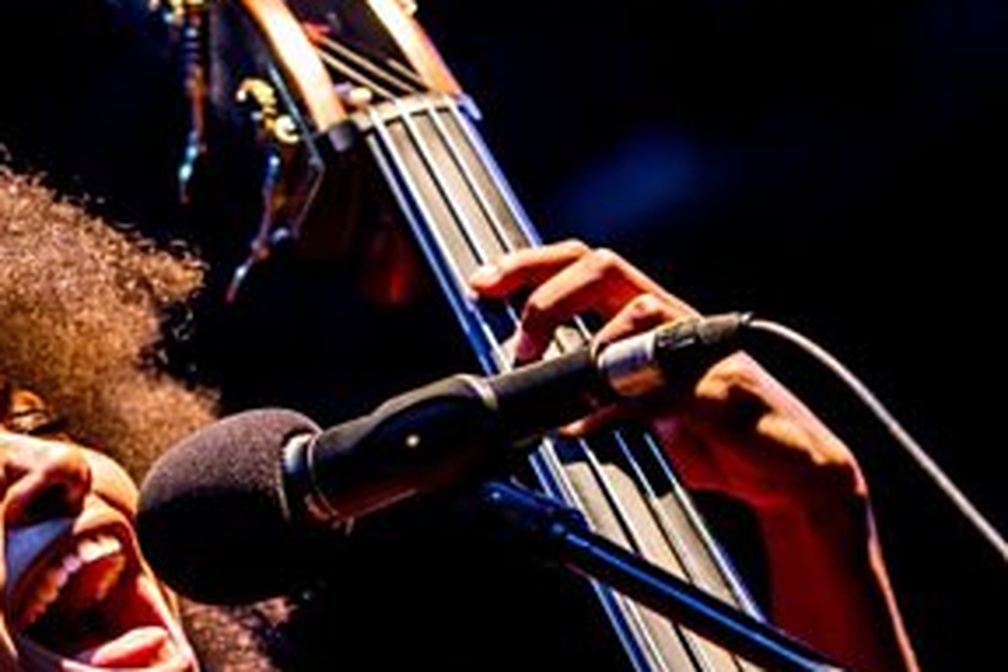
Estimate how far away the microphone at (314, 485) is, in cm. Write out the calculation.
Edges: (182, 594), (743, 315)
Actual size across the view ≈ 19.1 cm
Apparent size = √((743 - 182)² + (594 - 315)²) = 627 px
Focal length ≈ 5060 px
Depth = focal length · actual size / apparent size = 5060 · 19.1 / 627 = 154.1 cm
